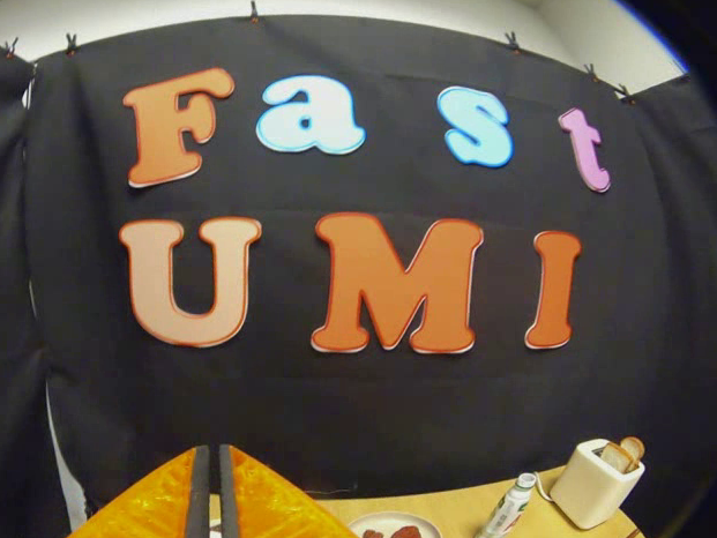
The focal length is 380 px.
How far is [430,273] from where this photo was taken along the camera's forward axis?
2.472ft

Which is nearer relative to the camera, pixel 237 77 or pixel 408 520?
pixel 408 520

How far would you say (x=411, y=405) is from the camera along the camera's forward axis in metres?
0.744

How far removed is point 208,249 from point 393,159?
452 millimetres

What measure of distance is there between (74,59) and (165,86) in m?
0.403

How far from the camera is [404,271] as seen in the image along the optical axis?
2.443 ft

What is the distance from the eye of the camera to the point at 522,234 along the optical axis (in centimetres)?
79.0

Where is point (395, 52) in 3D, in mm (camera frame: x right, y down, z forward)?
(163, -620, 809)

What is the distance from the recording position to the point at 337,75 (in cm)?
76.8

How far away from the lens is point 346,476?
731 mm

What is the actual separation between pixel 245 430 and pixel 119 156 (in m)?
0.804

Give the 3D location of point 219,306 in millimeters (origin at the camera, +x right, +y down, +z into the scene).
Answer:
(-285, 88, 720)

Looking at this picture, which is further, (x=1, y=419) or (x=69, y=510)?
(x=69, y=510)

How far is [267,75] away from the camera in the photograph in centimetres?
75.4

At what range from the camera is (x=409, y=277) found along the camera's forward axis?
746 mm

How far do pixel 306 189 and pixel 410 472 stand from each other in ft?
2.437

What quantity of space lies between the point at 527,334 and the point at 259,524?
2.663 feet

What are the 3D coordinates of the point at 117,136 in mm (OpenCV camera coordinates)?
(-548, -395, 711)

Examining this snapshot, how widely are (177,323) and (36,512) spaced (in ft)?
2.661

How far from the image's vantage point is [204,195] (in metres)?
0.726
